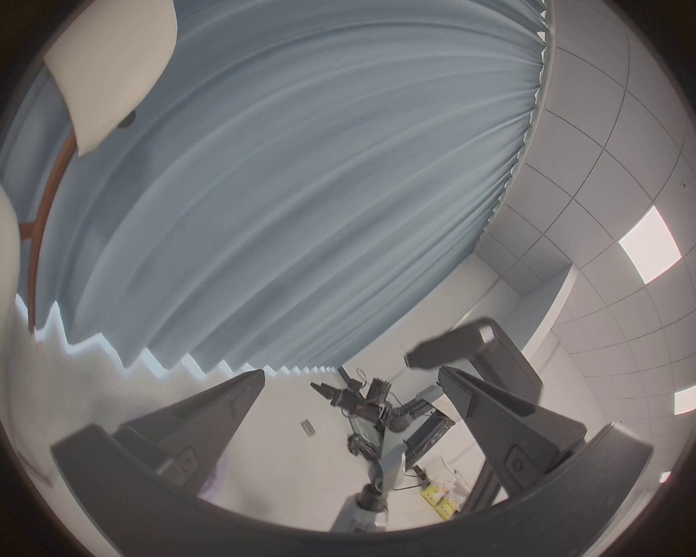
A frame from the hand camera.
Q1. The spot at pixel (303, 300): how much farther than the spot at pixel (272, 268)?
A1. Approximately 26.7cm.

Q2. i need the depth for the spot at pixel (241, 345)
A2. Approximately 68.9cm.

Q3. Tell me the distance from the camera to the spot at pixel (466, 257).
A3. Approximately 265.5cm.

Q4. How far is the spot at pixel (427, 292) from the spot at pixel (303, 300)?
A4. Approximately 207.7cm.

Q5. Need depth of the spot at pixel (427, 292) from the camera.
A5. Approximately 242.9cm.

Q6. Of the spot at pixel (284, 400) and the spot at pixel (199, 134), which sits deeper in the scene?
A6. The spot at pixel (284, 400).

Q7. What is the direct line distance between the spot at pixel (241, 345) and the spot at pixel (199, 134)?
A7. Approximately 72.8cm.

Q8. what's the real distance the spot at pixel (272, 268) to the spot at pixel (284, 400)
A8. Approximately 104.8cm.

